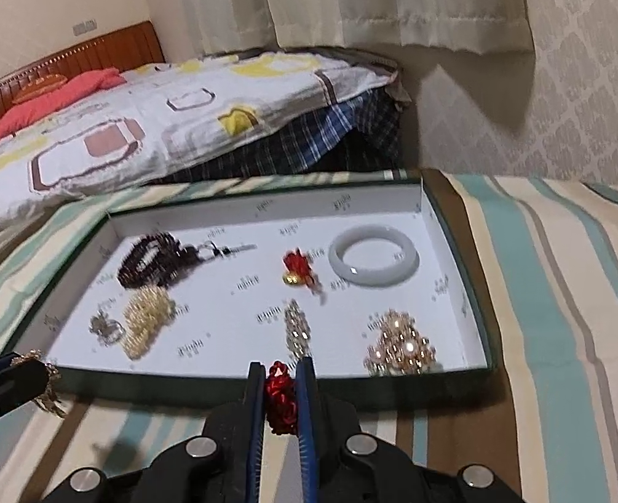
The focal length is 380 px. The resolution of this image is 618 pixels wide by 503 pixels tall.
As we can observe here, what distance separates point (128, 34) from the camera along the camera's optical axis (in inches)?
83.75

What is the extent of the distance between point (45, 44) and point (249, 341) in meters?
2.794

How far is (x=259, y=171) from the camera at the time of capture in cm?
84.0

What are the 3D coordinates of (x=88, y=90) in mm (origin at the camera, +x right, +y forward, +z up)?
(-1209, 1720, 941)

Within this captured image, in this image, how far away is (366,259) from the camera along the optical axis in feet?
0.971

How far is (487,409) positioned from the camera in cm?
17.7

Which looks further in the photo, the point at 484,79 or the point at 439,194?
the point at 484,79

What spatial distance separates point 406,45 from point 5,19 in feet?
8.517

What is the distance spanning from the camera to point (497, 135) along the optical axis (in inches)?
30.41

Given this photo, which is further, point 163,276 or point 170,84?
point 170,84

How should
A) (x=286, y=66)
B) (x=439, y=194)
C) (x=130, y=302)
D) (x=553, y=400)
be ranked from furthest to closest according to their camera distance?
(x=286, y=66) → (x=439, y=194) → (x=130, y=302) → (x=553, y=400)

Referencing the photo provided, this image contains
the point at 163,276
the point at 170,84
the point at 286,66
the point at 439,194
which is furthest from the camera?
the point at 170,84

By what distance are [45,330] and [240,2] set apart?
4.183 feet

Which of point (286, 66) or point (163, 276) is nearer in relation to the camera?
point (163, 276)

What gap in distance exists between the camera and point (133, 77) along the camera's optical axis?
1.968 metres

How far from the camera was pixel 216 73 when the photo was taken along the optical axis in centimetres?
101.0

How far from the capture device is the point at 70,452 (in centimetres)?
17.5

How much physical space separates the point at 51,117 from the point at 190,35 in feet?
2.534

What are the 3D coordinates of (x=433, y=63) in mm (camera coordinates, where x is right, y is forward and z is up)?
(312, 813, 465)

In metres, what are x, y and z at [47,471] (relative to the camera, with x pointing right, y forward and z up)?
(-0.161, 0.162, -0.134)

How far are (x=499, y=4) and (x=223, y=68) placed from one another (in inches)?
33.39

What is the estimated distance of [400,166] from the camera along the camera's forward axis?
3.502 feet

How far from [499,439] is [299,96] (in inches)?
31.11
